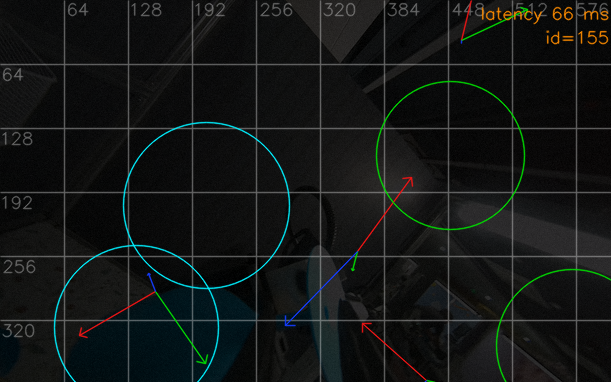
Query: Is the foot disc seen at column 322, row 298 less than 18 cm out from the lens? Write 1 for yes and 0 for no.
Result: 1
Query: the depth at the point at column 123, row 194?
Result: ~69.1 cm.
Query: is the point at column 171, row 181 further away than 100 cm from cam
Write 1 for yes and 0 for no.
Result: 0
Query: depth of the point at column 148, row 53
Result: ~56.3 cm.
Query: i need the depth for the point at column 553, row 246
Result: ~53.8 cm.
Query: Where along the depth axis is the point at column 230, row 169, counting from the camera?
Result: ~72.5 cm.
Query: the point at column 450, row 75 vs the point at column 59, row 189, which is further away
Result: The point at column 450, row 75.
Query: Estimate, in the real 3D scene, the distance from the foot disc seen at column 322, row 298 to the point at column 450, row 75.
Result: ~358.0 cm.
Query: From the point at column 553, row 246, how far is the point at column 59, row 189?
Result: ~136.8 cm.
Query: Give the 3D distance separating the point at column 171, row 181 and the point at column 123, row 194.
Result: ~15.0 cm.
